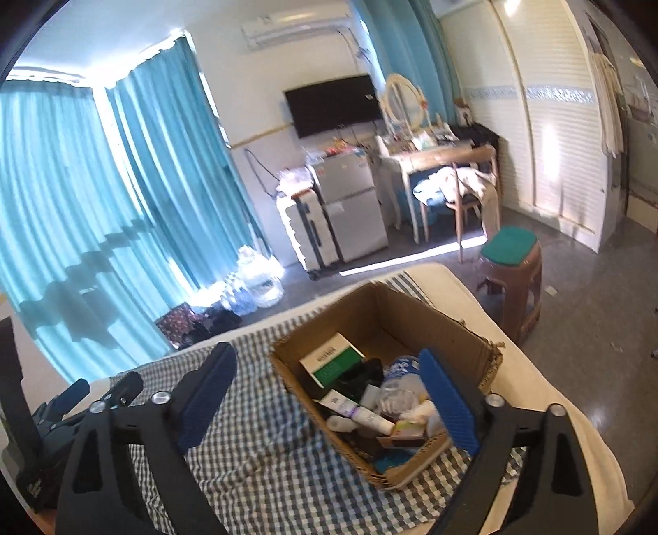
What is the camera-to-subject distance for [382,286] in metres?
0.44

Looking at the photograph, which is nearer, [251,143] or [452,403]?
[452,403]

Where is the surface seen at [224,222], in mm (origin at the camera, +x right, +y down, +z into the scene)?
(-919, -478, 2072)

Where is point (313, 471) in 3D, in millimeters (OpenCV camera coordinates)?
(-26, 330, 339)

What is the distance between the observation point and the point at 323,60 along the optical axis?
1495 mm

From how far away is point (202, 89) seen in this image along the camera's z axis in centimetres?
146.9

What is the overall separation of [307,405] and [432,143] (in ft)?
6.55

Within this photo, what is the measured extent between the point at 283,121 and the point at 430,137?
1.17 metres

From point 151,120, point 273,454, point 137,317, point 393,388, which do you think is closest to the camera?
point 393,388

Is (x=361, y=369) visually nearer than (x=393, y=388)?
No

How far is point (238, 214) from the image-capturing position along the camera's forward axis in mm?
2071

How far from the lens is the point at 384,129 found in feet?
6.14

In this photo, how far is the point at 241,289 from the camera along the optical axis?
1.81 m

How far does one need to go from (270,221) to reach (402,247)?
3.668 ft

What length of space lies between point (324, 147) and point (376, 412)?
1982 millimetres

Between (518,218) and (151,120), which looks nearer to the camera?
(151,120)

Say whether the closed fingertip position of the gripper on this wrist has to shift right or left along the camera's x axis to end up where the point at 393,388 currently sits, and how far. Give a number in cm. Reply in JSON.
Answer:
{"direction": "right", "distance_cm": 9.1}

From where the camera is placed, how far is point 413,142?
170.8cm

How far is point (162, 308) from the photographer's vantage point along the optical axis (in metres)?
1.77

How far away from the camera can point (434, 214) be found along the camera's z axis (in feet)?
6.24

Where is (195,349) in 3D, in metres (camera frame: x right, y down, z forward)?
(-0.391, 0.212, 0.652)

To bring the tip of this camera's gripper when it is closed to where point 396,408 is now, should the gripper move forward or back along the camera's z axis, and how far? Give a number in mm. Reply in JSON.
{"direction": "forward", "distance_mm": 190}

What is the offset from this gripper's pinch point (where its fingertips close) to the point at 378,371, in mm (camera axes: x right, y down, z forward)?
(77, 112, 247)

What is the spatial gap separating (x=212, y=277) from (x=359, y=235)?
1447mm

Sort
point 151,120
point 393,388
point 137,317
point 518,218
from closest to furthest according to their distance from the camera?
point 393,388 → point 137,317 → point 151,120 → point 518,218

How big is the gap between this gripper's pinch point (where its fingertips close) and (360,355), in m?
0.31

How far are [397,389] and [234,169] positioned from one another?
2.03m
